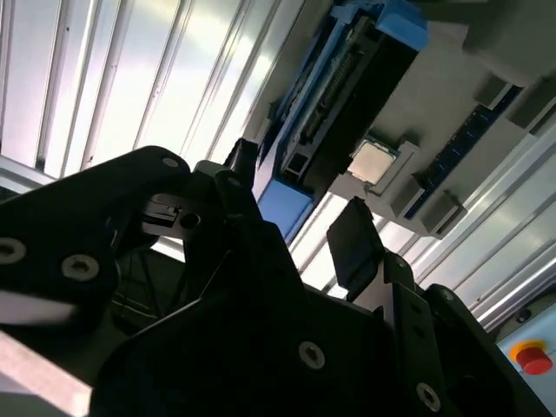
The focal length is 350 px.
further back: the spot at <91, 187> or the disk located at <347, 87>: disk located at <347, 87>
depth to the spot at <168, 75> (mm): 280
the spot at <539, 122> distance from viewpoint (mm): 255
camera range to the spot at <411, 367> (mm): 72
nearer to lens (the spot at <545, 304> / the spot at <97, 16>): spot at <97, 16>
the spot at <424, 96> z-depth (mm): 269
